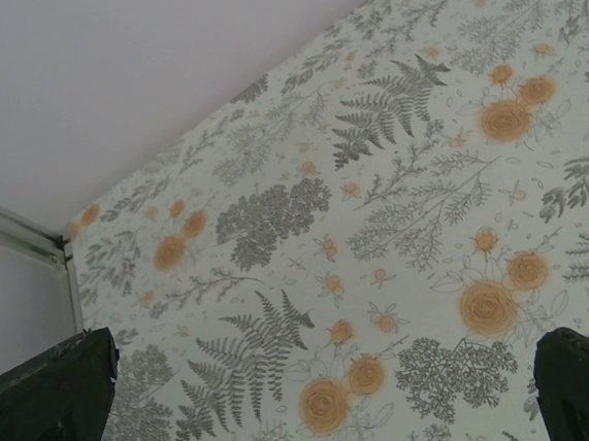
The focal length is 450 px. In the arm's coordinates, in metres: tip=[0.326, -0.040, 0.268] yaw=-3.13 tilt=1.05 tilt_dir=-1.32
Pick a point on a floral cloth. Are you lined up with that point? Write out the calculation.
Floral cloth: at (463, 187)
Spot straight below the gripper: (471, 437)
Error right in the image ≈ 0.027 m
Error up in the image ≈ 0.191 m
Image right, in the arm's axes = (cos(yaw), sin(yaw)) = (cos(-3.13), sin(-3.13)) = (-1.000, -0.012)
Image up, in the arm's axes = (-sin(yaw), cos(yaw)) = (0.012, -1.000)
Move = error right · image right + error up · image up = 0.027 · (-1.000, -0.012) + 0.191 · (0.012, -1.000) = (-0.025, -0.191) m
Goal = tip + move = (0.326, -0.040) + (-0.025, -0.191) = (0.301, -0.231) m
Distance to move = √((-0.025)² + (-0.191)²) = 0.193 m
Lined up (within 0.02 m)? 0.193 ≥ 0.02, so no
